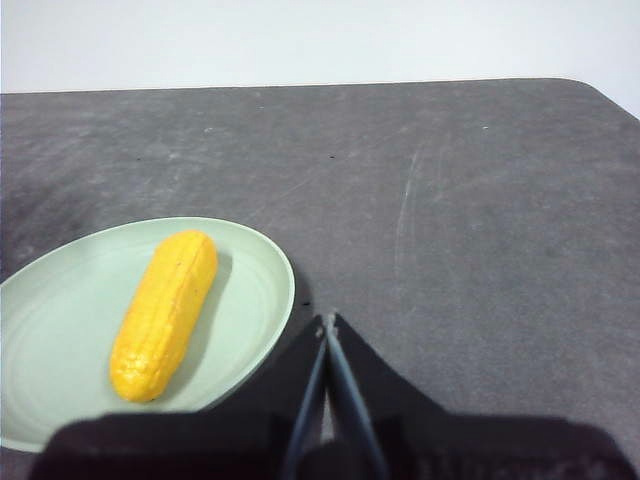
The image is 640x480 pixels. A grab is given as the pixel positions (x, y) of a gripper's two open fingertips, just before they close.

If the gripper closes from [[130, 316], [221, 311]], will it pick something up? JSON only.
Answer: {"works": true}

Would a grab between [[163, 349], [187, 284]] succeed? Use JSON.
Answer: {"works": false, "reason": "too_narrow"}

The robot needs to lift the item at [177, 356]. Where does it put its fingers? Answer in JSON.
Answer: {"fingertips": [[107, 328], [238, 313]]}

